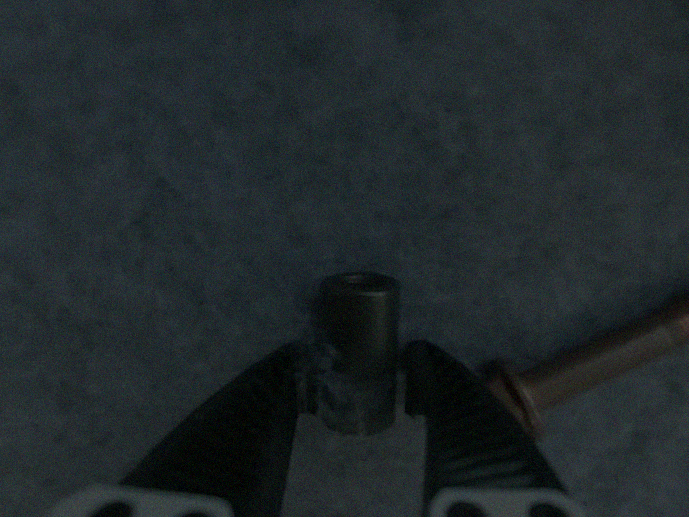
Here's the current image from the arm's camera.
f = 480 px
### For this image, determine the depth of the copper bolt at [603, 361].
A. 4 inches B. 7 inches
A.

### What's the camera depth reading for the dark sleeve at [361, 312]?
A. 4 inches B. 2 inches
A.

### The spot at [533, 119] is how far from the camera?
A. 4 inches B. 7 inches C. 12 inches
A.

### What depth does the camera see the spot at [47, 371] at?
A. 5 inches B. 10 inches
A.

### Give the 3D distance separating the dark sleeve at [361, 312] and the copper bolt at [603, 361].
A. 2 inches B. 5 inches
A.

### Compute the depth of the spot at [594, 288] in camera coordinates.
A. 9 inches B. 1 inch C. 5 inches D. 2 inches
C.

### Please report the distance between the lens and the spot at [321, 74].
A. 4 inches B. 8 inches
A.

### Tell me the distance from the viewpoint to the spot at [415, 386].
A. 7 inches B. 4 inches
B.

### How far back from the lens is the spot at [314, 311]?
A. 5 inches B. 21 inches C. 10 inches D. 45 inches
A.

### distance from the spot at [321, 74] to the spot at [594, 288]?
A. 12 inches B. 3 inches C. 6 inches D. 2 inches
B.

